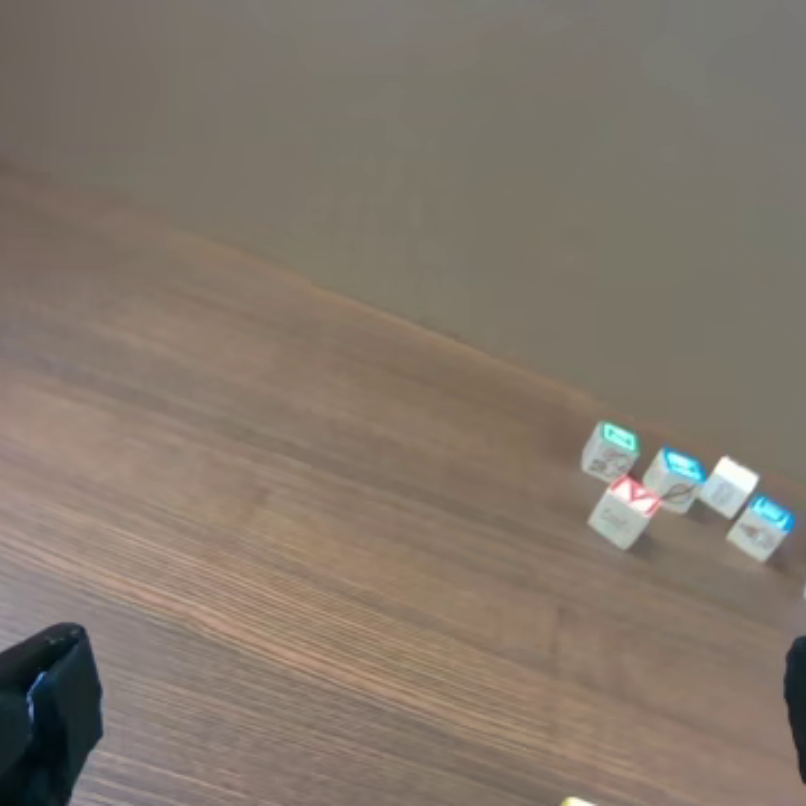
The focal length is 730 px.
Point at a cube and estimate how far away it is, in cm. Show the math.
Location: (612, 448)
Edges: (598, 477), (623, 427)
Span in the image = √((623 - 598)² + (477 - 427)²) = 56 px
True span ≈ 4.0 cm
Distance from the camera = focal length · true span / span in the image = 730 · 4.0 / 56 = 52.1 cm
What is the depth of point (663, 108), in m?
0.526
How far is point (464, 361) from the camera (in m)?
0.598
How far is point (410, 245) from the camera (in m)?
0.598
